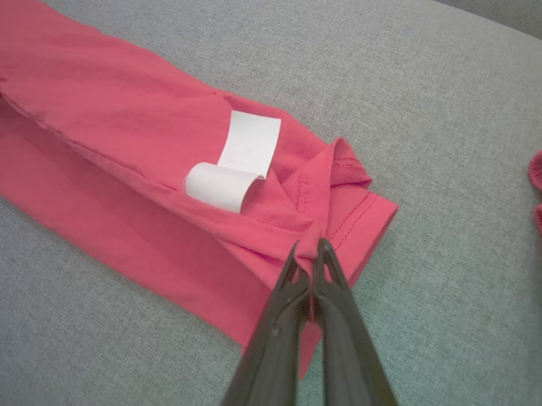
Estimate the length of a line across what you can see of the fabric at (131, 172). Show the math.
Physical size: about 12.7 cm
Edge pixels: (83, 249), (191, 76)
Size in pixels = sqrt((191 - 83)^2 + (249 - 76)^2) = 204 px
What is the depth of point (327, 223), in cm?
13.8
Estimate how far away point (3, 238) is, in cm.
17.5
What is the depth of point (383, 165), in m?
0.178
